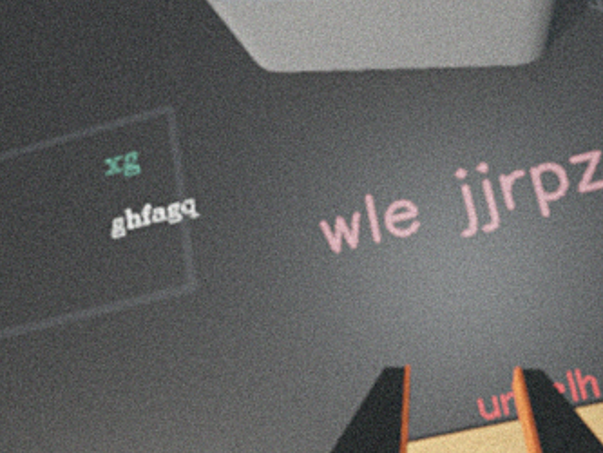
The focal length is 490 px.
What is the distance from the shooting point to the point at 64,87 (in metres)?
0.256

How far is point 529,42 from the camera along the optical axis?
0.555 ft

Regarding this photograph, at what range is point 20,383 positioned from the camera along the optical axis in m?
0.226

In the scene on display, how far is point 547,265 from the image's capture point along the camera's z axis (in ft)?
0.526

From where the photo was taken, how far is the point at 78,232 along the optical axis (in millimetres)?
234

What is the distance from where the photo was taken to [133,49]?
0.248m

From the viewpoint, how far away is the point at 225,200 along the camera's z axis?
21.3 centimetres

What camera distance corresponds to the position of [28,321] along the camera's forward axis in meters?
0.232
